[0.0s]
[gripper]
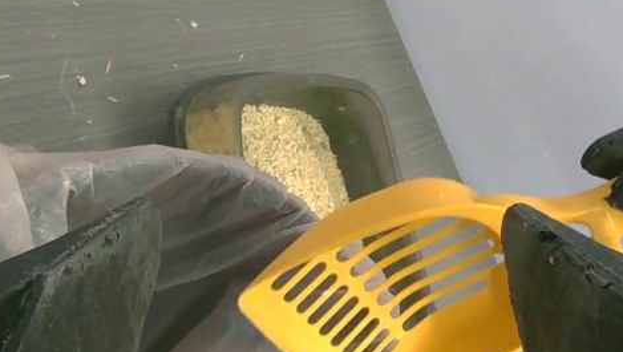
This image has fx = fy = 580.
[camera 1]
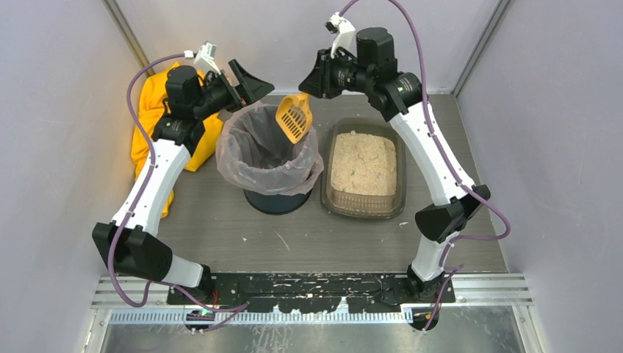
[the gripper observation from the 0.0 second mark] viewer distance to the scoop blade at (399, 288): 24.6 cm
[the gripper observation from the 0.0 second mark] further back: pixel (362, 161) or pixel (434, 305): pixel (362, 161)
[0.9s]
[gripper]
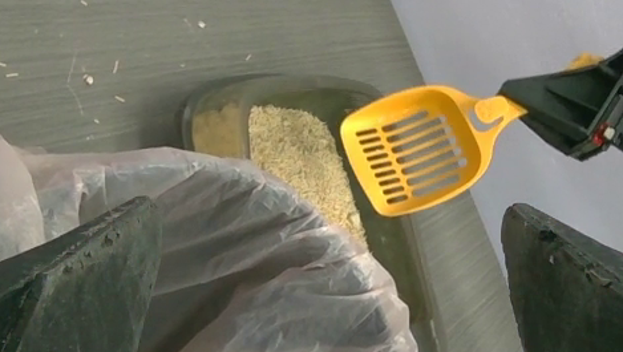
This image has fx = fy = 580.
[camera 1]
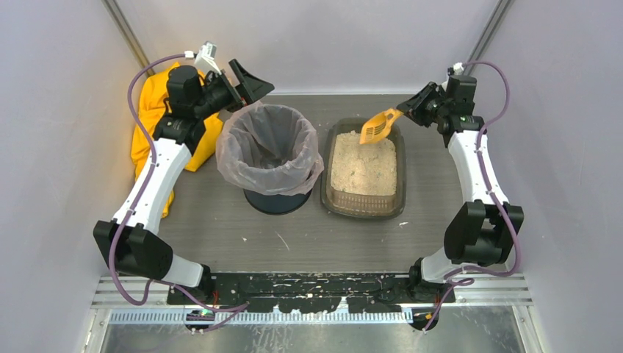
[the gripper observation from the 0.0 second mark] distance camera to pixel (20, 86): 47.9 cm
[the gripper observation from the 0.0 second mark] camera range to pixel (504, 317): 23.6 cm
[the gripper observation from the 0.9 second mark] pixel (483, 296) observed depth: 82.6 cm
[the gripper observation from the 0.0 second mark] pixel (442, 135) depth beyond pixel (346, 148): 23.6 cm
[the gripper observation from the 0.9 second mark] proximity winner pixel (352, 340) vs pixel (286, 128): pixel (352, 340)
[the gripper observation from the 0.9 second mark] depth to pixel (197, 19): 62.2 cm
